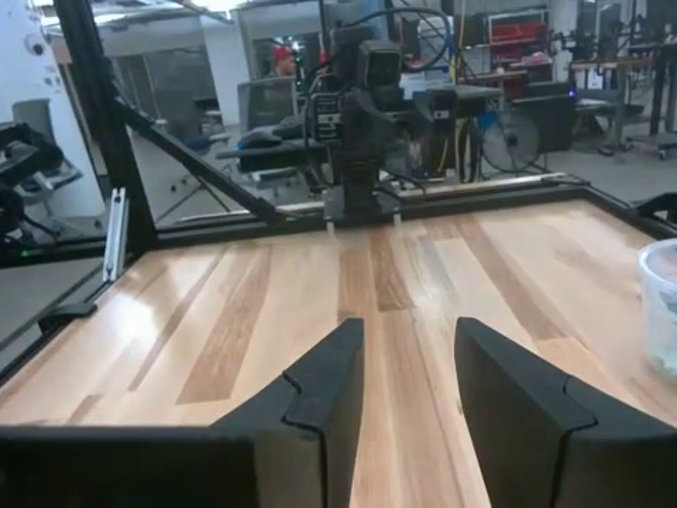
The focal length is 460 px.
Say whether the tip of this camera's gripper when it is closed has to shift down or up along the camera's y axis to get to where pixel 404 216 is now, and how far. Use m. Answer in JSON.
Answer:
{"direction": "up", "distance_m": 0.079}

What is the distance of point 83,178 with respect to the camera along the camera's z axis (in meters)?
3.747

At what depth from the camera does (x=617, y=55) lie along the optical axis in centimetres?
398.4

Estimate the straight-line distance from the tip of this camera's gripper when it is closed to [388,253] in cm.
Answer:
50.8

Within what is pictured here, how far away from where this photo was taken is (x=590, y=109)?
411.7 centimetres

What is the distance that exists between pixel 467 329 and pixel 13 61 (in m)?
4.132

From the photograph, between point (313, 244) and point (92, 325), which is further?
point (313, 244)

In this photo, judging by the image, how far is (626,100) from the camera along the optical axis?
4.045 m

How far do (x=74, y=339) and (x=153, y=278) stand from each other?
0.490 ft

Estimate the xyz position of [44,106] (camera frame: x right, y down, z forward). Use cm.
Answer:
(-214.9, -108.1, 346.7)

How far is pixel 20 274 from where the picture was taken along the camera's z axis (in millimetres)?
796

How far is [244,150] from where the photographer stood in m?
1.222

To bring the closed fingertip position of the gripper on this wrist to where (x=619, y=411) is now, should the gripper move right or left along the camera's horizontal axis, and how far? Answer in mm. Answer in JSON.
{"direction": "right", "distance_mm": 21}

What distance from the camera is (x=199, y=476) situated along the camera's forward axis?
0.117ft

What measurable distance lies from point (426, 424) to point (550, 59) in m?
4.643

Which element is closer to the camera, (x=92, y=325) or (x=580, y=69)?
(x=92, y=325)

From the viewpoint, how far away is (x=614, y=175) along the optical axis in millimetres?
3534

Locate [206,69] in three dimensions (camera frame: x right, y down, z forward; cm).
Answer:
(-122.3, -172.0, 434.8)

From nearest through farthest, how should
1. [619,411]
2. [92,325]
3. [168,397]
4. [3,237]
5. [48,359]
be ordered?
[619,411], [168,397], [48,359], [92,325], [3,237]

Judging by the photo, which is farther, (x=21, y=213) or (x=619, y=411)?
(x=21, y=213)

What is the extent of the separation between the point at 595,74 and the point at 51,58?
14.840 feet

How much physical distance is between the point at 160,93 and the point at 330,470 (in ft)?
16.075

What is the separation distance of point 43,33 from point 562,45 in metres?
4.247

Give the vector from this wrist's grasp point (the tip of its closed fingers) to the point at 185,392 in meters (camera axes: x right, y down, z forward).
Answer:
(-0.146, 0.099, 0.286)

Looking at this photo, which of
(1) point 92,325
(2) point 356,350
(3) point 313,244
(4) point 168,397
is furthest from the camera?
(3) point 313,244

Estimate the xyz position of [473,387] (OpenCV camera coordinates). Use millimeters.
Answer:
(27, 26, 89)

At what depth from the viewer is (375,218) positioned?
2.357 ft
